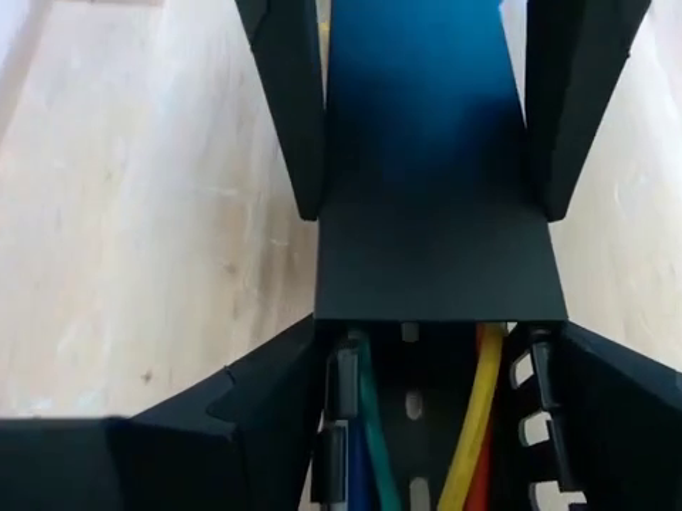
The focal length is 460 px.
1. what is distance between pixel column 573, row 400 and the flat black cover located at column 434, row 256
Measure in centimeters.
About 3.8cm
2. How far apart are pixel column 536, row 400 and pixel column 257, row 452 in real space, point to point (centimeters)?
About 5.6cm
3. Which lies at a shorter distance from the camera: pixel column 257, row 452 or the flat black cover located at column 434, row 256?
Pixel column 257, row 452
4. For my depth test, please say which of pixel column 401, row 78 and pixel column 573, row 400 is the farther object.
Pixel column 401, row 78
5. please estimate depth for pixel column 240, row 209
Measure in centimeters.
About 16.8cm
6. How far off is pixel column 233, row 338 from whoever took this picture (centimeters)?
About 15.0cm
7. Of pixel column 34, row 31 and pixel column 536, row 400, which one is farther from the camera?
Pixel column 34, row 31
